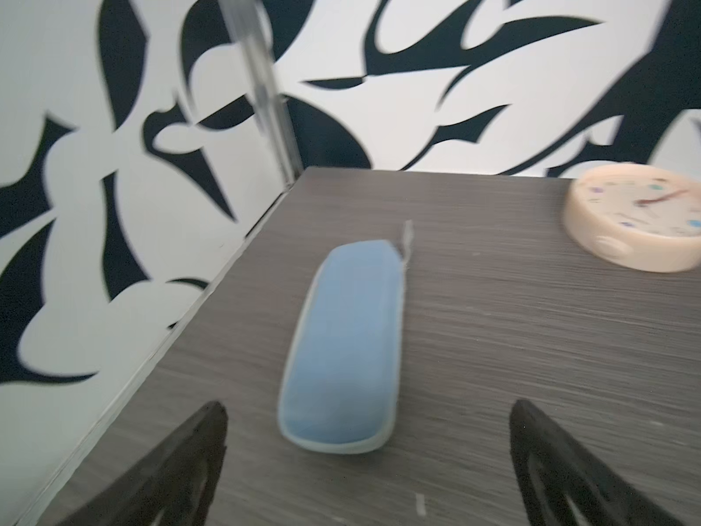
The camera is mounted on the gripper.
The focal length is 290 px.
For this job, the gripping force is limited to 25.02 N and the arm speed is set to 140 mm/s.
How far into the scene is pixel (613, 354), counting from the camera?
8.7 inches.
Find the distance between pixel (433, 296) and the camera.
11.0 inches.
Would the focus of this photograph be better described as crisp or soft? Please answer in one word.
Soft
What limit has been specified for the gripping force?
25.02 N
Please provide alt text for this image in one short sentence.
A light blue, oblong item lies on a dark wood-grain surface between two gripper fingers, with a round clock nearby.
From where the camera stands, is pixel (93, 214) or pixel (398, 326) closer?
Pixel (398, 326).
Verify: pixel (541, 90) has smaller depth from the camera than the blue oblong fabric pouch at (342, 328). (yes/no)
No.
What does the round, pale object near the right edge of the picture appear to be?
A small clock
